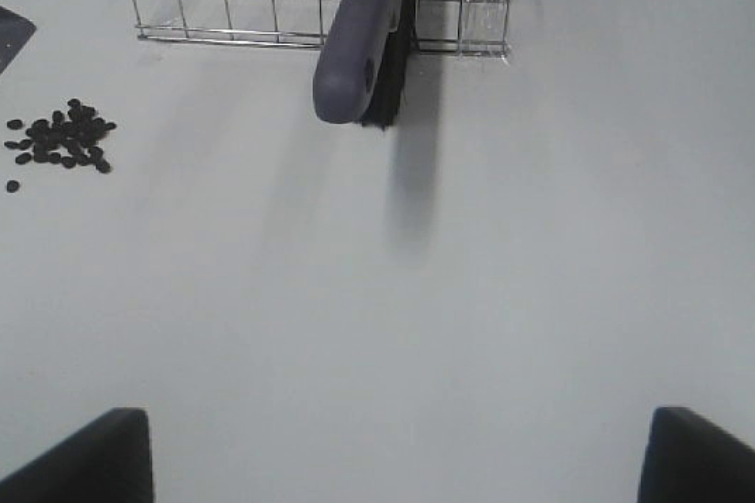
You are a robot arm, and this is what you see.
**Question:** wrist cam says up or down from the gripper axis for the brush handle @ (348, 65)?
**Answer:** Up.

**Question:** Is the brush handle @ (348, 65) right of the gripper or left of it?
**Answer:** Left.

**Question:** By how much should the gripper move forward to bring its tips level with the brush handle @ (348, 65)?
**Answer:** Approx. 9.9 in.

